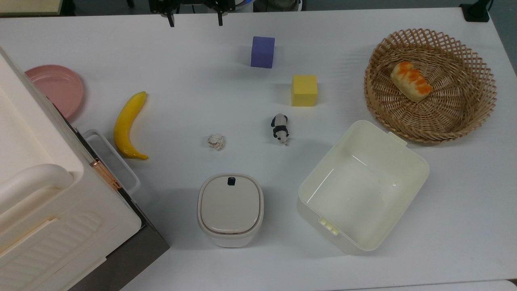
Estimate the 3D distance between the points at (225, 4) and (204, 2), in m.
0.044
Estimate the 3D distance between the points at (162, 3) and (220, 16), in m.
0.106
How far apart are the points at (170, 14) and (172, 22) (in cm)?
1.7
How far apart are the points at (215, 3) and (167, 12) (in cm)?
9.0
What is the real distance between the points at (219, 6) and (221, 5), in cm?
0.9
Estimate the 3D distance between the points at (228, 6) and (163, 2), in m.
0.120
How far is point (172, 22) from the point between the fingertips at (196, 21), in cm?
4.7
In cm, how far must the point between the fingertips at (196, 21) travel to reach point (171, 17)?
4.7
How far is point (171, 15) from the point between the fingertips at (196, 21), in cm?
4.7
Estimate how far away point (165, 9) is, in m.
0.647
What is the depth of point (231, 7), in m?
0.651
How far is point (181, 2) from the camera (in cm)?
62.0
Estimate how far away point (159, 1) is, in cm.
65.0
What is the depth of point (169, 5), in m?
0.630
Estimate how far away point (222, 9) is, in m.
0.655
